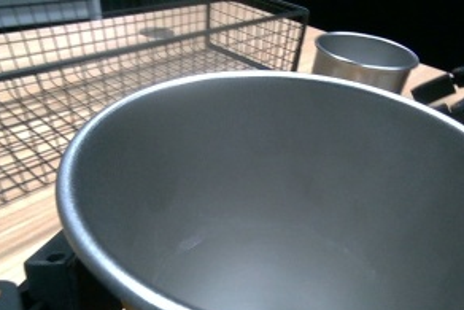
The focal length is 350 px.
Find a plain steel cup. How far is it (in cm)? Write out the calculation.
Position in the image: (340, 62)
Opposite edges: (317, 48), (410, 70)
Size in pixels = √((410 - 317)² + (70 - 48)²) = 96 px
Actual size ≈ 6.7 cm
Depth = focal length × actual size / size in pixels = 350 × 6.7 / 96 = 24.4 cm
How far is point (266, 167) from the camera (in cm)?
10.3
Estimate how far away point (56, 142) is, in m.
0.271
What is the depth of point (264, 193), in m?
0.107
